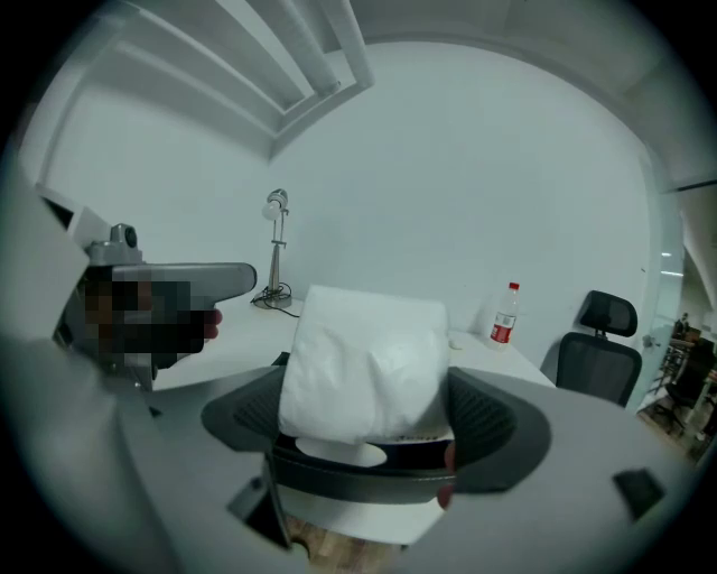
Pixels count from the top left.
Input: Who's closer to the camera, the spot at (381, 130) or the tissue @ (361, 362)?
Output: The tissue @ (361, 362).
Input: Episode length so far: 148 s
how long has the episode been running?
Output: 148 s
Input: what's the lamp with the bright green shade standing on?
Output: the lamp is silver, not green; it's on the white desk
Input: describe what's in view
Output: A gripper holds a soft white bundle over a white desk with a metal lamp and a red-capped bottle, with a black office chair and a glass door to the right.
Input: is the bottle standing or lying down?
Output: standing upright
